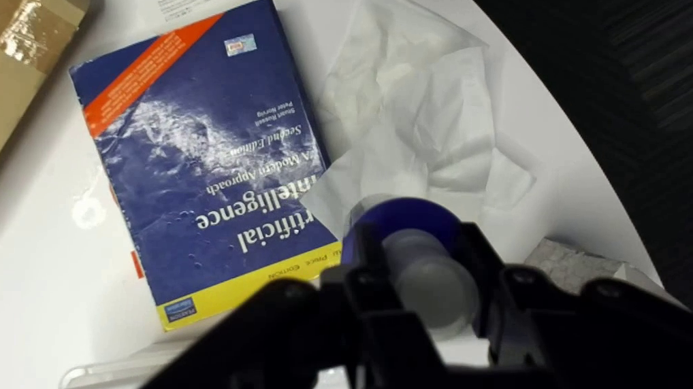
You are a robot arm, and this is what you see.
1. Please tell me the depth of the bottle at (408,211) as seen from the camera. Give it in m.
0.179 m
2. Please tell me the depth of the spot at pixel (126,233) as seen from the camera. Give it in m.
0.459 m
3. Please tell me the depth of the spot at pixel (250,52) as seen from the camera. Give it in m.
0.422 m
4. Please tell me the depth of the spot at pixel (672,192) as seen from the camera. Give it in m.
1.311 m
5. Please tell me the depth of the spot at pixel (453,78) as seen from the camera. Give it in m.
0.446 m
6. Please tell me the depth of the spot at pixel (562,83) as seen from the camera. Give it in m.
1.276 m
